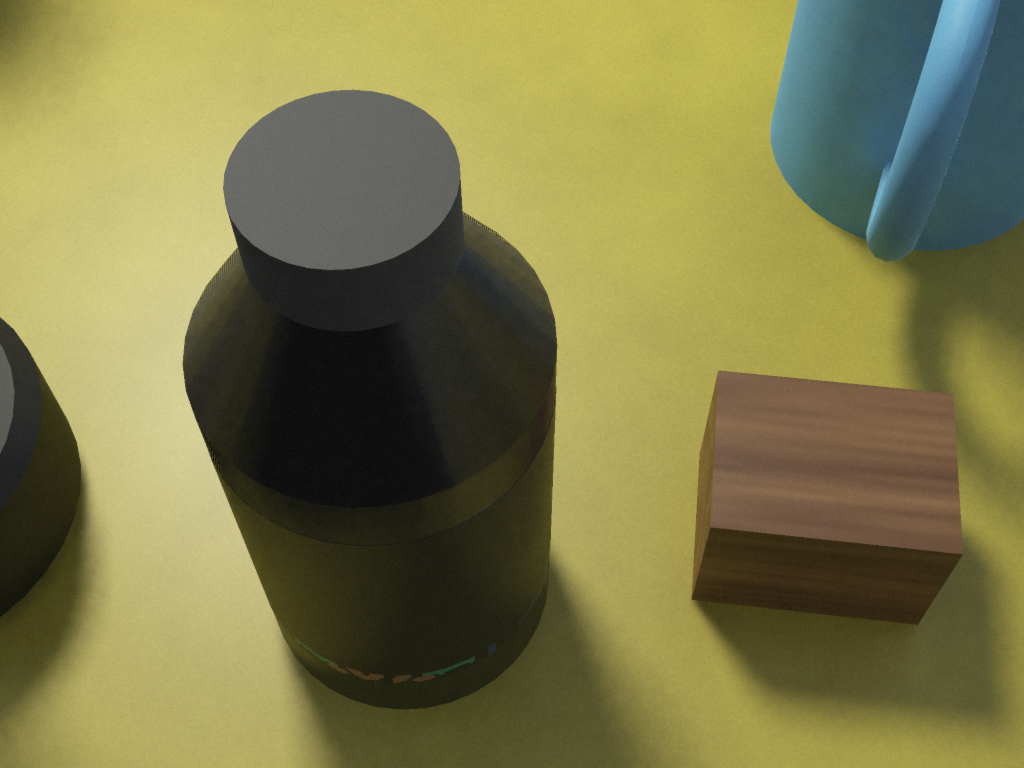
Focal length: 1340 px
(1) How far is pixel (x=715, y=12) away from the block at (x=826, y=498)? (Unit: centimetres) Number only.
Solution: 16.7
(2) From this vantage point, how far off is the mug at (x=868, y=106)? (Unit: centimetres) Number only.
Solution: 28.7
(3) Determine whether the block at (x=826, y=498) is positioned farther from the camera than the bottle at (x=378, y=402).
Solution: Yes.
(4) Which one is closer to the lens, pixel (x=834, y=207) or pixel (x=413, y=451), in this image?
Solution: pixel (x=413, y=451)
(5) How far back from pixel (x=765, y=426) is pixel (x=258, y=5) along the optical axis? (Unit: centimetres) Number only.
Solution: 11.0
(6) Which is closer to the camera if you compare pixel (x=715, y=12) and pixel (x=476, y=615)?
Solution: pixel (x=476, y=615)
